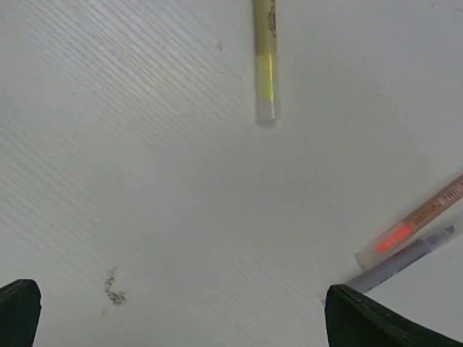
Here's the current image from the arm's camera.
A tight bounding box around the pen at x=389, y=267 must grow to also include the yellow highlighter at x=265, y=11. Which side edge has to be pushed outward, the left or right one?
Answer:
left
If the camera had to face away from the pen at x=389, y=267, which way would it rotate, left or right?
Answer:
left
